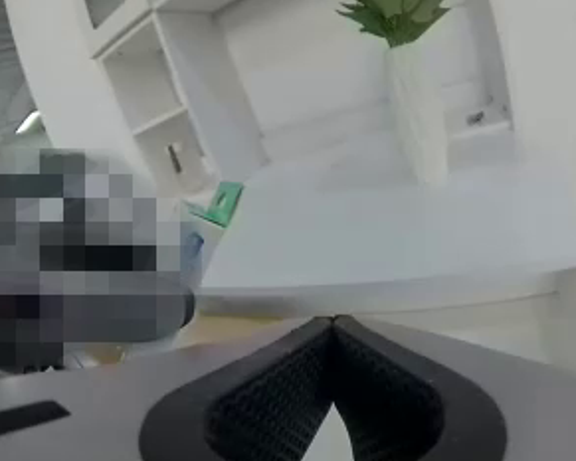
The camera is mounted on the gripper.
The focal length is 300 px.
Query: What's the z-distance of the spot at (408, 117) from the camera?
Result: 37.3 centimetres
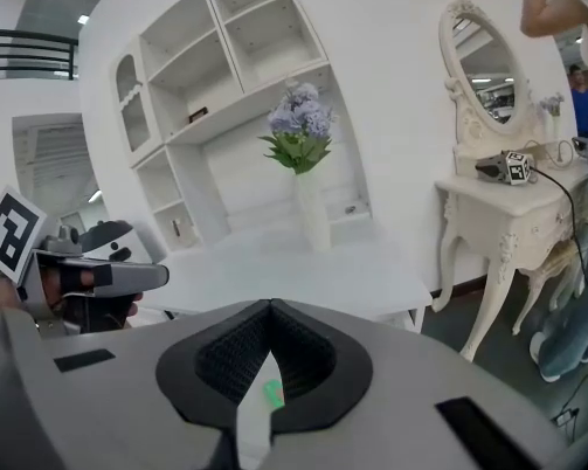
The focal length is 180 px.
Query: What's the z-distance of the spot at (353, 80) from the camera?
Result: 56.4 centimetres
